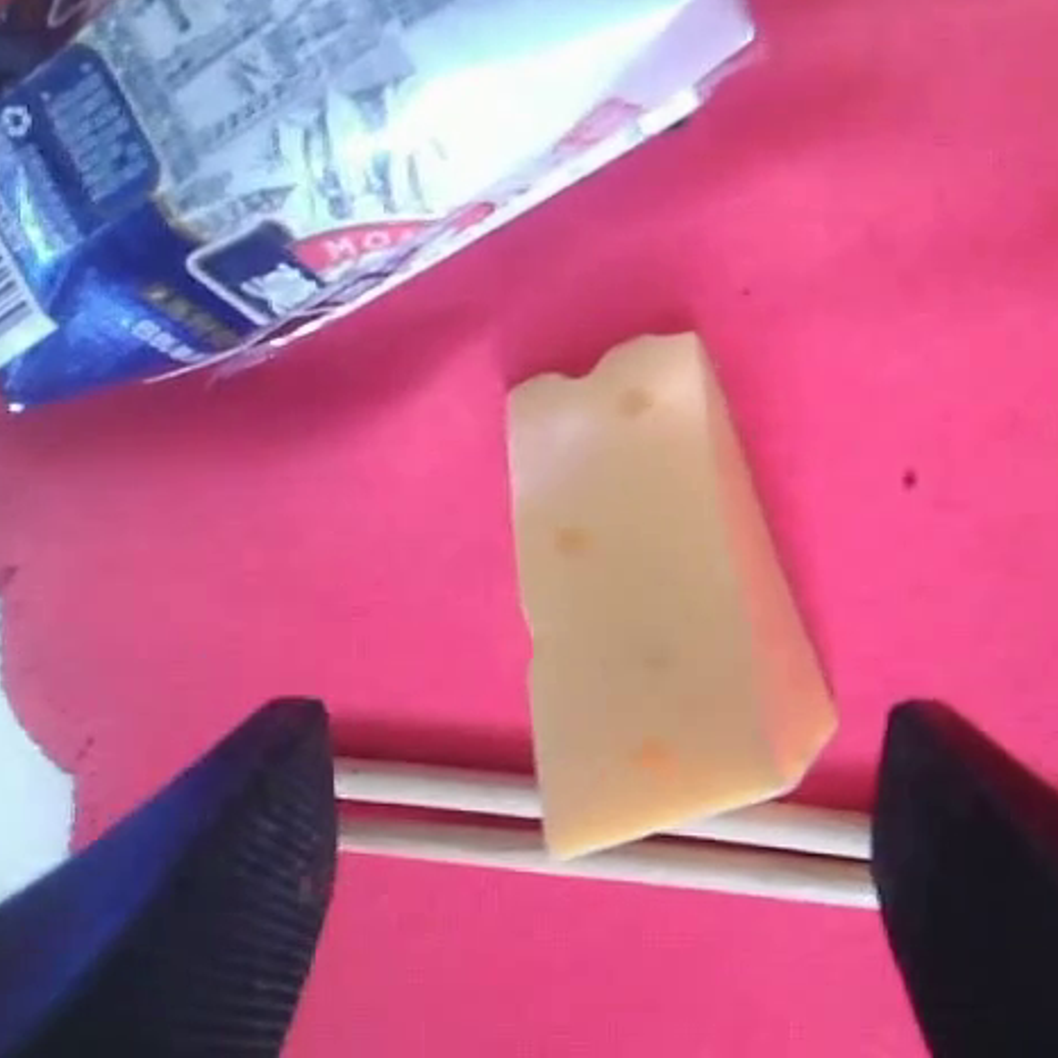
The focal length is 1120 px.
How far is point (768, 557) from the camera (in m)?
0.17
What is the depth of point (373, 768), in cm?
20.2
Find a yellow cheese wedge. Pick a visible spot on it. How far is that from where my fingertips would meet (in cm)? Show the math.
Where the fingertips would meet: at (616, 783), depth ~ 12.0 cm
Yellow cheese wedge: at (679, 693), depth ~ 14.7 cm
Ahead = object depth - fingertip depth = 14.7 - 12.0 = 2.7 cm
Right of the fingertips ~ 0.9 cm
Down from the fingertips ~ -0.4 cm
Distance = sqrt(ahead**2 + right**2 + down**2) = sqrt(2.7**2 + 0.9**2 + (-0.4)**2) = 2.9 cm
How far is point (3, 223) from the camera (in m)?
0.14
